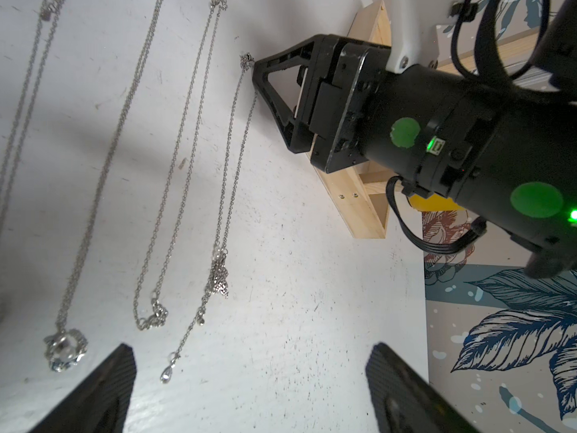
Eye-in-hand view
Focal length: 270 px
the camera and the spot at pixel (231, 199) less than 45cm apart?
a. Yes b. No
a. Yes

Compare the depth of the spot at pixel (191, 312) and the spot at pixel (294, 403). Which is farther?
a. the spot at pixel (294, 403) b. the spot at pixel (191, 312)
a. the spot at pixel (294, 403)

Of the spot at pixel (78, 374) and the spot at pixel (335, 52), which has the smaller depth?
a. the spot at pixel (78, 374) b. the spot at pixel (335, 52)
a. the spot at pixel (78, 374)

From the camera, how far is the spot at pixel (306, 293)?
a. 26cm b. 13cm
a. 26cm

